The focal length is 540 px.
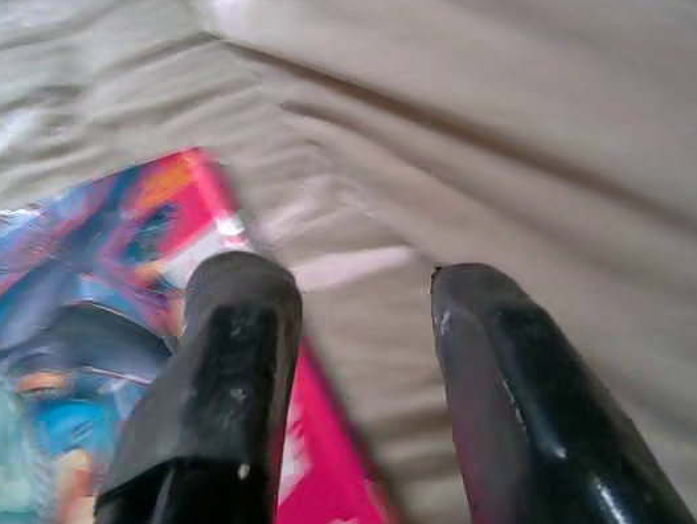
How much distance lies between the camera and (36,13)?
380 mm

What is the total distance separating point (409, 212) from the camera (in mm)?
219

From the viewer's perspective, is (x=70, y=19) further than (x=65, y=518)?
Yes

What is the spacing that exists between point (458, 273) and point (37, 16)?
1.362 ft

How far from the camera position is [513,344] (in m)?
0.066

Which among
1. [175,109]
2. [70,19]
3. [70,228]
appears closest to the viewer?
[70,228]

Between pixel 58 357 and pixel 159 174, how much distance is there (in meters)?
0.105

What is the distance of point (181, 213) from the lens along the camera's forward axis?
0.853ft

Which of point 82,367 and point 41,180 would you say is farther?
point 41,180

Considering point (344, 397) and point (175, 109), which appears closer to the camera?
point (344, 397)

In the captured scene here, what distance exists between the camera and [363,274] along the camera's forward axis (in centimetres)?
22.5

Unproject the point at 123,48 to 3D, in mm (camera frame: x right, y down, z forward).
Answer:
(-150, -142, 350)

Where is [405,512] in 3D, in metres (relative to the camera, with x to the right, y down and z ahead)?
(0.020, 0.088, 0.183)

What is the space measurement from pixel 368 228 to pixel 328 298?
36 mm

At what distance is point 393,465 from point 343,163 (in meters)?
0.129

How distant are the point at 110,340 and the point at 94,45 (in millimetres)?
234

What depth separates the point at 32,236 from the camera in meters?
0.263

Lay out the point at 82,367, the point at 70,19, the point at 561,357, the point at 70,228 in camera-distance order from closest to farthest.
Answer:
the point at 561,357 → the point at 82,367 → the point at 70,228 → the point at 70,19

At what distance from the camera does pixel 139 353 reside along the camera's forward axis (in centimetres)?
21.9

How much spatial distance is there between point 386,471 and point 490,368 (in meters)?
0.134

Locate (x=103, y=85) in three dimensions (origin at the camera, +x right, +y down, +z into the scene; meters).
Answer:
(-0.154, -0.111, 0.331)

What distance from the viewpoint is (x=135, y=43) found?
13.81 inches

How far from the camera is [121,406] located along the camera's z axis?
0.206 metres
